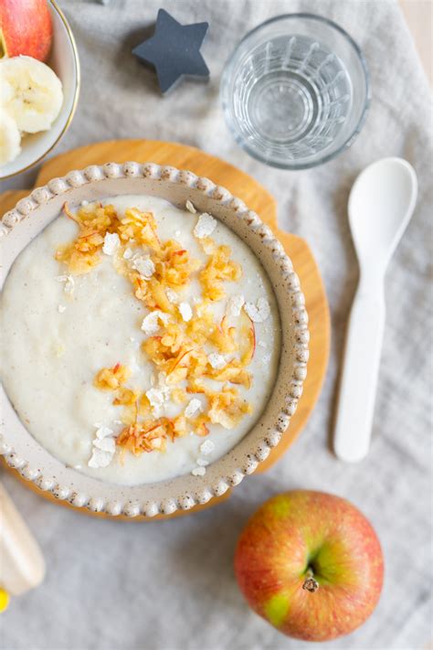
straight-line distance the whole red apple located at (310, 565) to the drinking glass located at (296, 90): 23.4cm.
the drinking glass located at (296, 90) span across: 7.7cm.
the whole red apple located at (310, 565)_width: 7.2cm.
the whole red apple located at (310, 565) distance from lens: 52.3cm.
